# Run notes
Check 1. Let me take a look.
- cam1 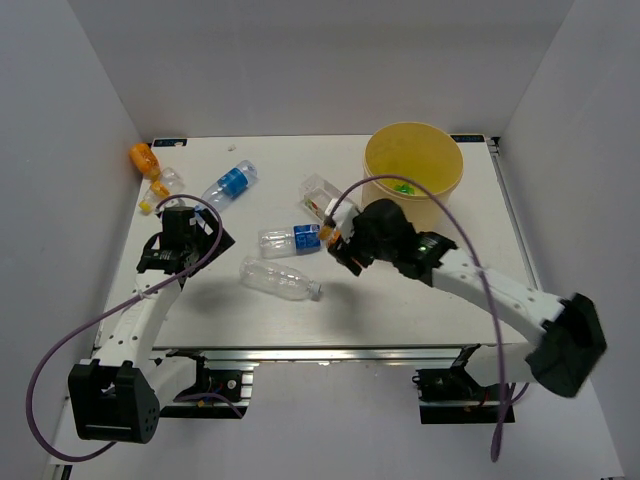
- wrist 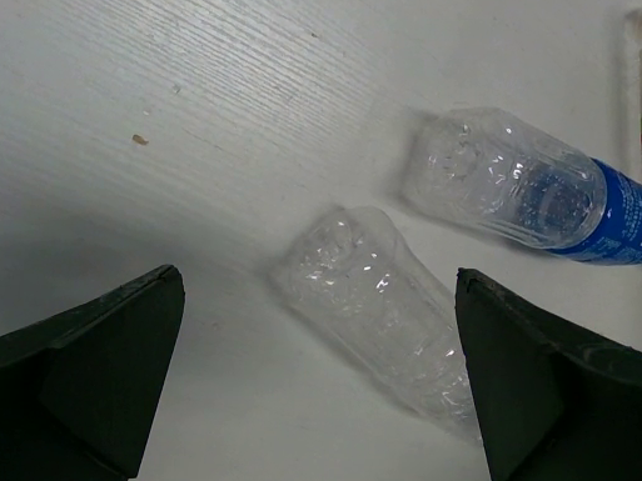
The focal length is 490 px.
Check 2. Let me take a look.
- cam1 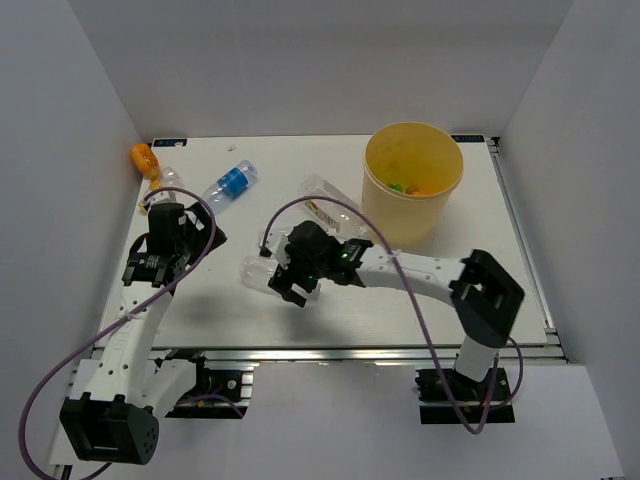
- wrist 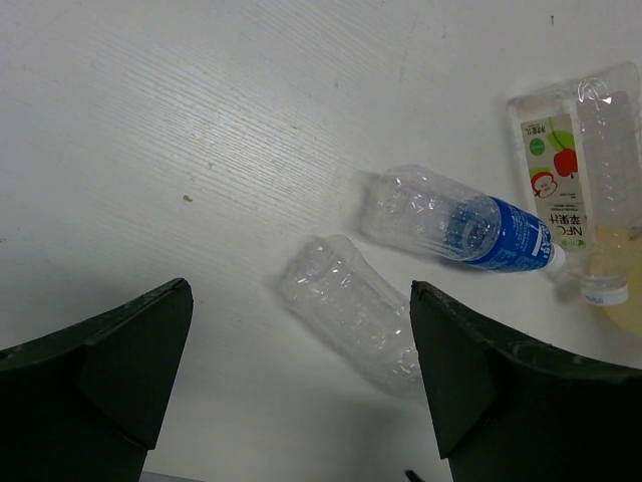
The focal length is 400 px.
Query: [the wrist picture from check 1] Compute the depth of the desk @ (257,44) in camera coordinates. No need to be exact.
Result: Around 24 centimeters
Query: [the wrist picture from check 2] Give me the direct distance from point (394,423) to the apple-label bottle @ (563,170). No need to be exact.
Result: Around 29 centimeters
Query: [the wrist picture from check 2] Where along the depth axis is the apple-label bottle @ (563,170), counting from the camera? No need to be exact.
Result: Around 36 centimeters
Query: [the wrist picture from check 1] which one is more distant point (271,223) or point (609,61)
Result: Point (609,61)
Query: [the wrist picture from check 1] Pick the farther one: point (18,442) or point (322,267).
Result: Point (322,267)
